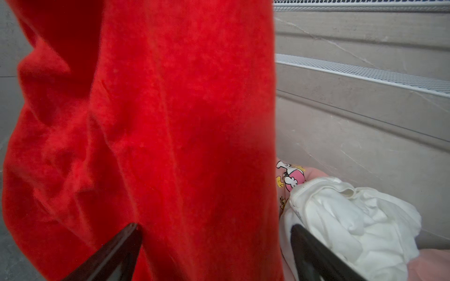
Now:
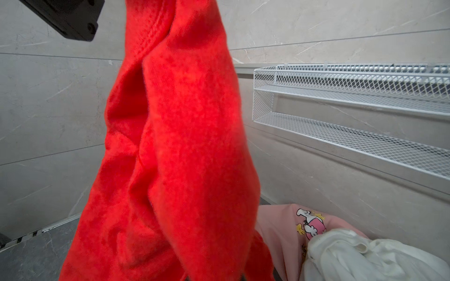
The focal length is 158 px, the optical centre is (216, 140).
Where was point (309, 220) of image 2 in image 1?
[290, 172]
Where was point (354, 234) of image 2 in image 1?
[339, 181]
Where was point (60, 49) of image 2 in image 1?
out of view
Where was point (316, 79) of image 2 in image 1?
out of view
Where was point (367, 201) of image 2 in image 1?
[349, 152]
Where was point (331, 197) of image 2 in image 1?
[311, 150]
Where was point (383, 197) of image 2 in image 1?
[367, 146]
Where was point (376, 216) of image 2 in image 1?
[355, 167]
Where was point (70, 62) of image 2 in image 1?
out of view
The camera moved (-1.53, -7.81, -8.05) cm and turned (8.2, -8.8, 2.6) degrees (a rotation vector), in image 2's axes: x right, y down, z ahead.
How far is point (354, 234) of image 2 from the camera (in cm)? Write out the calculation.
Match in image 1: (339, 181)
Lens distortion: small, but non-square pixels can throw off triangulation
Estimated depth ≈ 29.5 cm
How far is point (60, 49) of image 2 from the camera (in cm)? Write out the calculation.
Match in image 1: out of view, so can't triangulate
Estimated depth ≈ 42.2 cm
